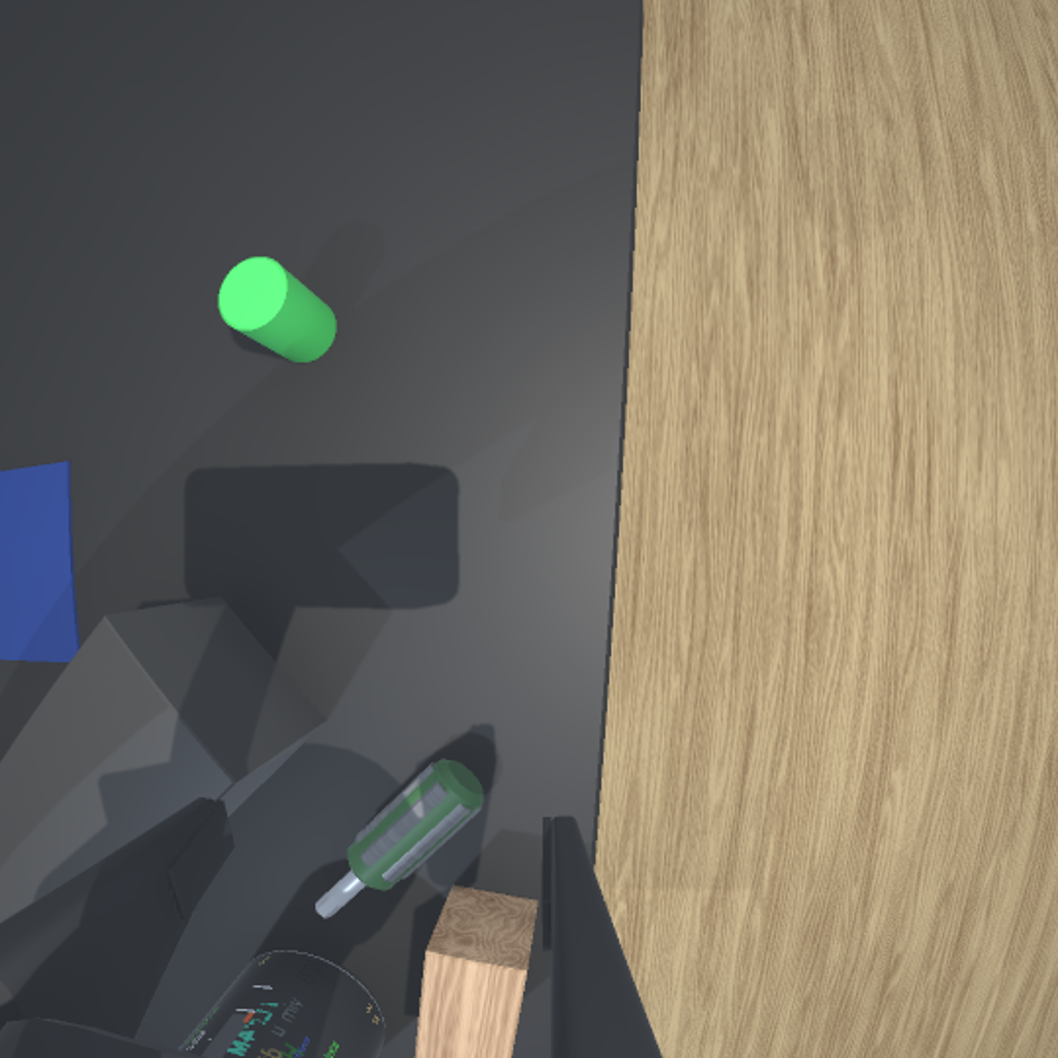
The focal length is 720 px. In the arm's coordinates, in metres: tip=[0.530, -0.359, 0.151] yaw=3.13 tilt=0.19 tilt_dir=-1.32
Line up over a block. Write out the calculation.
Block: pixel (475, 976)
Going straight down, the gripper lands at: (475, 701)
Gap right in the picture ~ 0.005 m
Gap up in the picture ~ -0.089 m
Picture right, in the arm's axes = (cos(yaw), sin(yaw)) = (cos(3.13), sin(3.13)) = (-1.000, 0.012)
Picture up, in the arm's axes = (-sin(yaw), cos(yaw)) = (-0.012, -1.000)
Move = gap right * picture right + gap up * picture up = 0.005 * (-1.000, 0.012) + (-0.089) * (-0.012, -1.000) = (-0.004, 0.089) m
Target = tip + move = (0.530, -0.359) + (-0.004, 0.089) = (0.526, -0.270) m
Length of the move = sqrt((-0.004)**2 + 0.089**2) = 0.089 m
Lined up already (within 0.02 m)? 0.089 >= 0.02, so no
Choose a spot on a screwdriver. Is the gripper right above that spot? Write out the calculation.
Screwdriver: pixel (408, 831)
Going straight down, the gripper lands at: (475, 701)
Gap right in the picture ~ -0.022 m
Gap up in the picture ~ -0.046 m
Picture right, in the arm's axes = (cos(yaw), sin(yaw)) = (cos(3.13), sin(3.13)) = (-1.000, 0.012)
Picture up, in the arm's axes = (-sin(yaw), cos(yaw)) = (-0.012, -1.000)
Move = gap right * picture right + gap up * picture up = -0.022 * (-1.000, 0.012) + (-0.046) * (-0.012, -1.000) = (0.023, 0.046) m
Target = tip + move = (0.530, -0.359) + (0.023, 0.046) = (0.553, -0.313) m
Length of the move = sqrt(0.023**2 + 0.046**2) = 0.051 m
Lined up (within 0.02 m)? 0.051 >= 0.02, so no
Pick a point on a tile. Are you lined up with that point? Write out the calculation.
Tile: pixel (14, 565)
Going straight down, the gripper lands at: (475, 701)
Gap right in the picture ~ -0.231 m
Gap up in the picture ~ 0.052 m
Picture right, in the arm's axes = (cos(yaw), sin(yaw)) = (cos(3.13), sin(3.13)) = (-1.000, 0.012)
Picture up, in the arm's axes = (-sin(yaw), cos(yaw)) = (-0.012, -1.000)
Move = gap right * picture right + gap up * picture up = -0.231 * (-1.000, 0.012) + 0.052 * (-0.012, -1.000) = (0.230, -0.055) m
Target = tip + move = (0.530, -0.359) + (0.230, -0.055) = (0.760, -0.414) m
Length of the move = sqrt(0.230**2 + (-0.055)**2) = 0.236 m
Lined up (within 0.02 m)? 0.236 >= 0.02, so no
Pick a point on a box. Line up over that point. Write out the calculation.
Box: pixel (130, 747)
Going straight down, the gripper lands at: (475, 701)
Gap right in the picture ~ -0.100 m
Gap up in the picture ~ -0.002 m
Picture right, in the arm's axes = (cos(yaw), sin(yaw)) = (cos(3.13), sin(3.13)) = (-1.000, 0.012)
Picture up, in the arm's axes = (-sin(yaw), cos(yaw)) = (-0.012, -1.000)
Move = gap right * picture right + gap up * picture up = -0.100 * (-1.000, 0.012) + (-0.002) * (-0.012, -1.000) = (0.100, 0.001) m
Target = tip + move = (0.530, -0.359) + (0.100, 0.001) = (0.630, -0.358) m
Length of the move = sqrt(0.100**2 + 0.001**2) = 0.100 m
Lined up already (within 0.02 m)? 0.100 >= 0.02, so no
